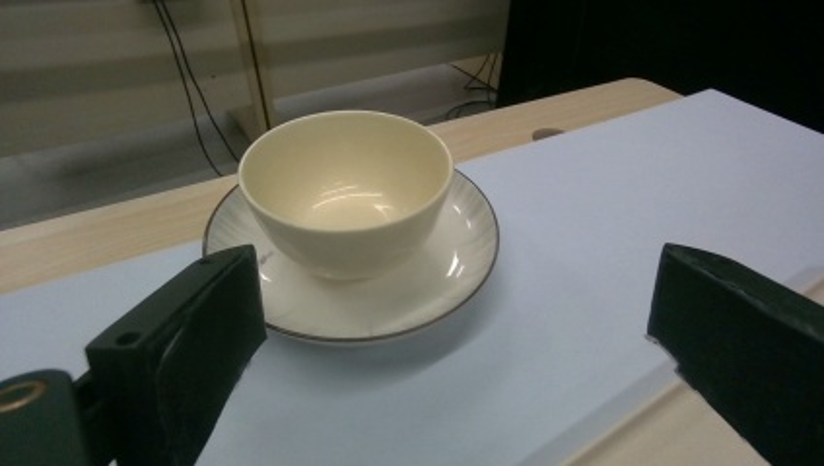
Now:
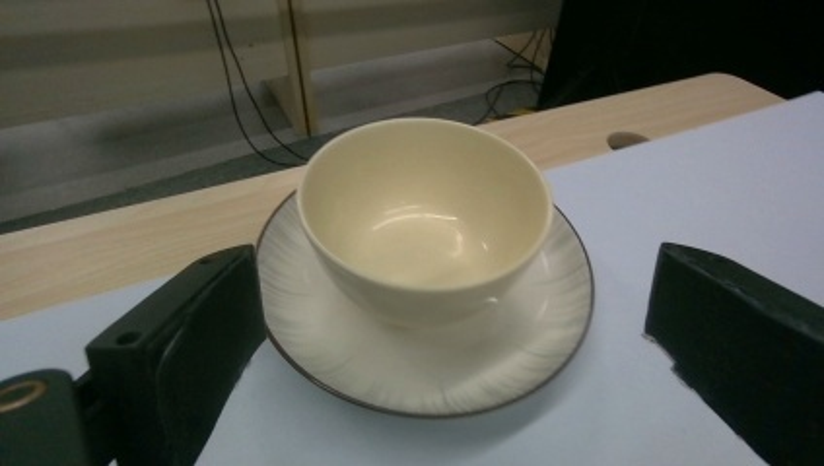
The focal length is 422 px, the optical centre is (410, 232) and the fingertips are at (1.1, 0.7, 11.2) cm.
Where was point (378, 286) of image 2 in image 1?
[307, 232]
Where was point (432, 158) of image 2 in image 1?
[358, 141]
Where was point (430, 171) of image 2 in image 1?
[358, 153]
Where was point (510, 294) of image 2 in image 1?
[427, 246]
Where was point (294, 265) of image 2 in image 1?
[242, 240]
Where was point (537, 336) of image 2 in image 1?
[454, 285]
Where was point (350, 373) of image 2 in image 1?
[294, 319]
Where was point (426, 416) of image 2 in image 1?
[350, 337]
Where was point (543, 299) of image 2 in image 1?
[462, 257]
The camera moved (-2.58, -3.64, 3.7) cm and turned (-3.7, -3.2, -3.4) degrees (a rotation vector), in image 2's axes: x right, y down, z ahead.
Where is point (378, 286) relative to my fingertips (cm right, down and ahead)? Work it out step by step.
In image 1: (307, 232)
Lens distortion: small
With the camera's turn undone = (307, 232) rotated by (3.7, 3.2, 3.4) degrees = (332, 200)
Parallax in y = 200 - 286 = -86 px
Pixels from centre = 200 - 232 = -32 px
Depth = (focal length * move down - pixels from centre * move ahead) / parallax = (422 * (-3.64) - (-32) * 3.7) / (-86) = (-1536.08 - (-118.4)) / (-86) = -1417.68 / (-86) = 16.5 cm
Right of the camera = (x - centre x) * depth / focal length = (378 - 410) * 16.5 / 422 = -1.3 cm
Down from the camera = (y - centre y) * depth / focal length = (286 - 232) * 16.5 / 422 = 2.1 cm
From the fingertips = (right, down, depth) - fingertips = (-1.3, 2.1, 16.5) - (1.1, 0.7, 11.2) = (-2.4, 1.4, 5.3) cm
Between the fingers? no
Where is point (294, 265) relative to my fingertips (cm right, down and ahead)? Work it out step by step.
In image 1: (242, 240)
Lens distortion: small
With the camera's turn undone = (242, 240) rotated by (3.7, 3.2, 3.4) degrees = (269, 204)
Parallax in y = 204 - 265 = -61 px
Pixels from centre = 204 - 232 = -28 px
Depth = (focal length * move down - pixels from centre * move ahead) / parallax = (422 * (-3.64) - (-28) * 3.7) / (-61) = (-1536.08 - (-103.6)) / (-61) = -1432.48 / (-61) = 23.5 cm
Right of the camera = (x - centre x) * depth / focal length = (294 - 410) * 23.5 / 422 = -6.5 cm
Down from the camera = (y - centre y) * depth / focal length = (265 - 232) * 23.5 / 422 = 1.8 cm
From the fingertips = (right, down, depth) - fingertips = (-6.5, 1.8, 23.5) - (1.1, 0.7, 11.2) = (-7.6, 1.1, 12.3) cm
Between the fingers? no
